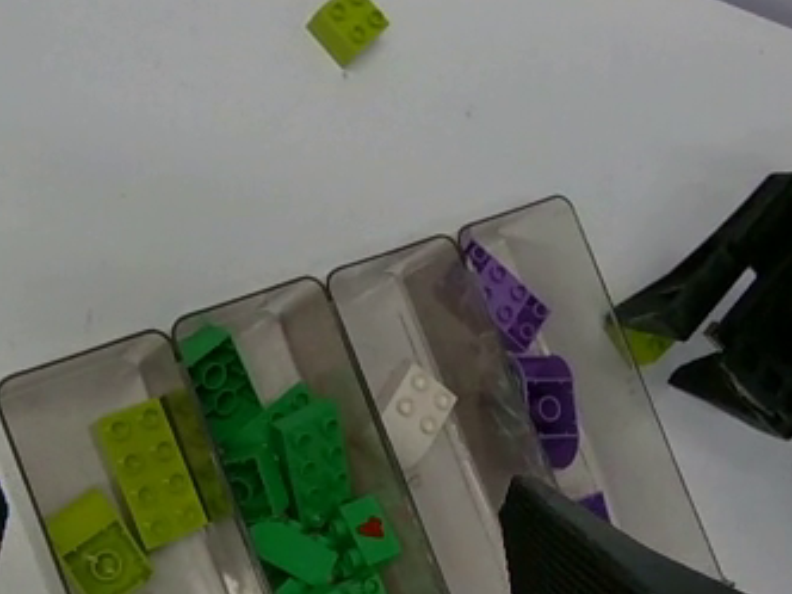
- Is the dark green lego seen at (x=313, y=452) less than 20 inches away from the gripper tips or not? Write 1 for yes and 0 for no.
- 1
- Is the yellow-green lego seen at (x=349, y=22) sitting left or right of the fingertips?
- Confirmed: right.
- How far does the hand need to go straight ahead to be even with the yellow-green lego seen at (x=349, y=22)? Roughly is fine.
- Estimated 39 centimeters.
